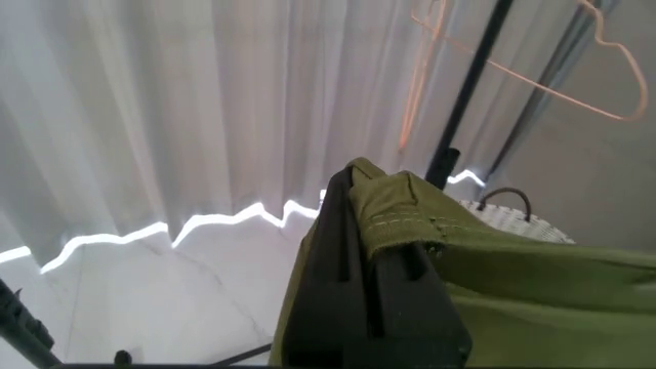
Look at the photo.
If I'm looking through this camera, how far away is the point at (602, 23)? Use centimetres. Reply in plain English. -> Roughly 119.0 centimeters.
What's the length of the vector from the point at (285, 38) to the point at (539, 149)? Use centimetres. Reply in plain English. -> Around 116.8 centimeters.
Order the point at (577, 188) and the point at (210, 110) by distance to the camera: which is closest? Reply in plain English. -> the point at (210, 110)
